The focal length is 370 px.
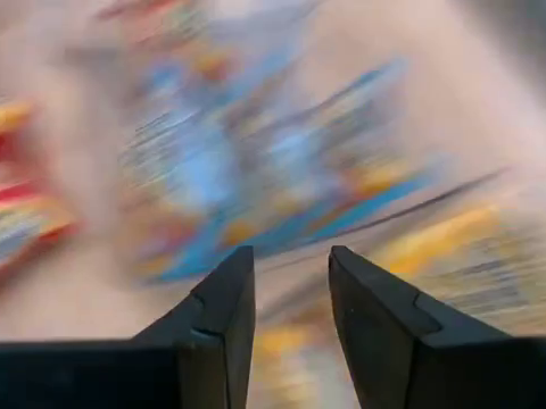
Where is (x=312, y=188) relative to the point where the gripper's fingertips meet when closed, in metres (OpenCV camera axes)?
(0.024, -0.031, 0.181)

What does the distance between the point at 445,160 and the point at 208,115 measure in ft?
0.827

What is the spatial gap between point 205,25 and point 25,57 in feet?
0.690

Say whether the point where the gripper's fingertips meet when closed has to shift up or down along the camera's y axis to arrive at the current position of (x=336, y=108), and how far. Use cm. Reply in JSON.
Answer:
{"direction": "up", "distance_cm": 10.6}

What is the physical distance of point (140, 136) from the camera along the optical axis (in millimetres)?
257

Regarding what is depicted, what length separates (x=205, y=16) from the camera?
453mm

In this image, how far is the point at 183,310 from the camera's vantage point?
6.8 centimetres

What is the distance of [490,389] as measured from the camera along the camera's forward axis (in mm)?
45

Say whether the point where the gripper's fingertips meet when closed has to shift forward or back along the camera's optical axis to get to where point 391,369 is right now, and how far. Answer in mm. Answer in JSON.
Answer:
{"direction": "back", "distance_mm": 40}

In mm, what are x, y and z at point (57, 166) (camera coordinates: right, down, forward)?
(-215, -38, 361)

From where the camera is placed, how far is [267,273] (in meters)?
0.336

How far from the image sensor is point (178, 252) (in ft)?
0.847

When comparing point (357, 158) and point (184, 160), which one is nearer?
point (184, 160)

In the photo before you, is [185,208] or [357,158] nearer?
[185,208]

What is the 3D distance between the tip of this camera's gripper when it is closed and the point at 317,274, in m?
0.238

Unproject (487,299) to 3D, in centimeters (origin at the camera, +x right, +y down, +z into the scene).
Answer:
(14.3, 6.3, 25.2)

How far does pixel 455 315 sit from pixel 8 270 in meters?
0.347

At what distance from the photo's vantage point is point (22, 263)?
30.7 centimetres

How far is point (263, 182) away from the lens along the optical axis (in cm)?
28.5

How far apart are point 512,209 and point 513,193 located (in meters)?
0.018

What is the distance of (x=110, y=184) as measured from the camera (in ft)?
1.173

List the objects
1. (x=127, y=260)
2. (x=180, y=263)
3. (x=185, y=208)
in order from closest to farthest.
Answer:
(x=185, y=208) → (x=180, y=263) → (x=127, y=260)

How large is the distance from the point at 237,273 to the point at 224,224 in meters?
0.155

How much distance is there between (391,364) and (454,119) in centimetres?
40.6

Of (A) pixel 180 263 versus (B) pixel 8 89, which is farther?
(B) pixel 8 89

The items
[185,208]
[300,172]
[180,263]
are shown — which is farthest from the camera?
[300,172]

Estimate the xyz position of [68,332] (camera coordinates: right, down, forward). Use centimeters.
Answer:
(-17.2, 10.8, 30.4)
